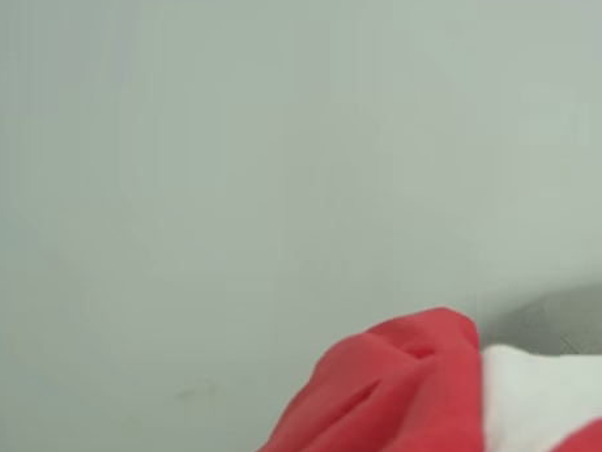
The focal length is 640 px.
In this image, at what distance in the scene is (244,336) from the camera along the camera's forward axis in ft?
1.770

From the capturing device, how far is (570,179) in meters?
0.600

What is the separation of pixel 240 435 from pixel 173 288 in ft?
0.561

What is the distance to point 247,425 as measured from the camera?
582 mm

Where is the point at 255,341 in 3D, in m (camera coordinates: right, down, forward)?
(-0.038, 0.096, 0.546)

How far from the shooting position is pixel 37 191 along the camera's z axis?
0.436 metres

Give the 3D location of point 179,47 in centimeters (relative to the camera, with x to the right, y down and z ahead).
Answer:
(-6.8, -10.3, 43.1)

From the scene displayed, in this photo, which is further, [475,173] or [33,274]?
[475,173]

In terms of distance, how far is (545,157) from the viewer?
0.577 metres

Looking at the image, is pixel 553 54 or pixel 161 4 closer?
pixel 161 4

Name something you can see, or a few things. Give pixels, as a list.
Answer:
- clothing [372, 440]

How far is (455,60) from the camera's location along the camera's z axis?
0.501m

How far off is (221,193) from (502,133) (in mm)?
241

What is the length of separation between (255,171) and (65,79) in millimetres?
124

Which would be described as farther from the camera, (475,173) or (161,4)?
(475,173)

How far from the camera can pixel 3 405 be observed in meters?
0.485

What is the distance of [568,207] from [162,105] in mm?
392

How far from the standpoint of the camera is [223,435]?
1.894 feet
